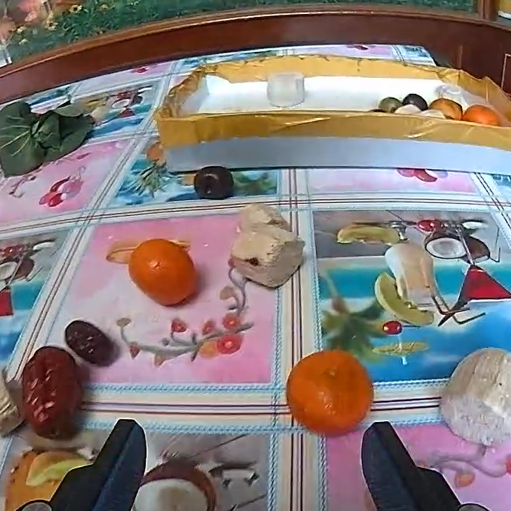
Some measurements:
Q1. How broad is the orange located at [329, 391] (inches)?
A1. The orange located at [329, 391]: about 1.3 inches.

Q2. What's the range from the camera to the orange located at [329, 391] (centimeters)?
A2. 15.5 centimeters or so.

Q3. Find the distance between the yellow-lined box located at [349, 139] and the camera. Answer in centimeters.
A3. 27.9 centimeters.

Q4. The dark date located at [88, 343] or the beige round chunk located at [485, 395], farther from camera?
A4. The dark date is further away.

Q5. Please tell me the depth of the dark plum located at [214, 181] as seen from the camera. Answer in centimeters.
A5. 27.8 centimeters.

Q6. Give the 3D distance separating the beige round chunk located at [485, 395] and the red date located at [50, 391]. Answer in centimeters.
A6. Best guess: 17.4 centimeters.

